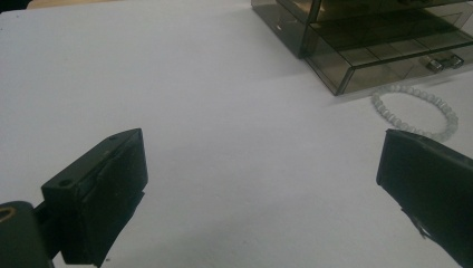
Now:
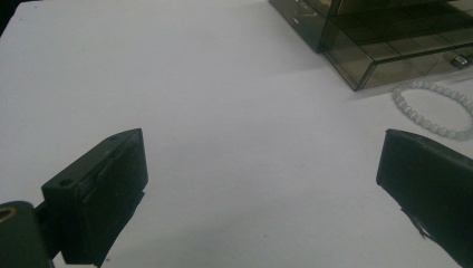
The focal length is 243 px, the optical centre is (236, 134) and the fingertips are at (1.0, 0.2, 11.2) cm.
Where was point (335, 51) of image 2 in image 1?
[316, 57]
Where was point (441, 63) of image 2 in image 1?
[417, 67]
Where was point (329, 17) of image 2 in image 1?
[309, 23]
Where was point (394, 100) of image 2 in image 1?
[373, 104]
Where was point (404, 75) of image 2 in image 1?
[382, 79]
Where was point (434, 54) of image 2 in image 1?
[411, 58]
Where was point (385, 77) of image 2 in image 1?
[364, 81]
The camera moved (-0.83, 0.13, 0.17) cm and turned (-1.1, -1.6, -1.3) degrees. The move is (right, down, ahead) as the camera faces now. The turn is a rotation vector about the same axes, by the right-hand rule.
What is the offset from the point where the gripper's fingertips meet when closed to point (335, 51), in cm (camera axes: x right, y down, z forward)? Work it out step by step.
Match in image 1: (316, 57)
Lens distortion: small
Corrected for the turn = (316, 57) rotated by (1.1, 1.6, 1.3) degrees = (326, 53)
Disparity in x = 326 - 335 = -9 px, too small to triangulate
Depth by eye: about 22.9 cm
Right of the camera = (x - centre x) * depth / focal length = (335 - 236) * 22.9 / 243 = 9.3 cm
Down from the camera = (y - centre y) * depth / focal length = (51 - 134) * 22.9 / 243 = -7.8 cm
From the fingertips = (right, down, depth) - fingertips = (9.3, -7.8, 22.9) - (1.0, 0.2, 11.2) = (8.3, -8.0, 11.7) cm
If I closed now, would that point be between the fingertips? no
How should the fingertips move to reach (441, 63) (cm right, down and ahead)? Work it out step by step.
Match in image 1: (417, 67)
Lens distortion: small
Corrected for the turn = (417, 67) rotated by (1.1, 1.6, 1.3) degrees = (430, 65)
Disparity in x = 430 - 441 = -11 px
Pixels from centre = 430 - 236 = 194 px
Depth = (focal length * move right - pixels from centre * move ahead) / disparity = (243 * (-0.83) - 194 * 0.17) / (-11) = (-201.69 - 32.98) / (-11) = -234.67 / (-11) = 21.3 cm
Right of the camera: about 18.1 cm
Down from the camera: about -6.3 cm
From the fingertips = (right, down, depth) - fingertips = (18.1, -6.3, 21.3) - (1.0, 0.2, 11.2) = (17.1, -6.5, 10.1) cm
If I closed now, would that point be between the fingertips? no
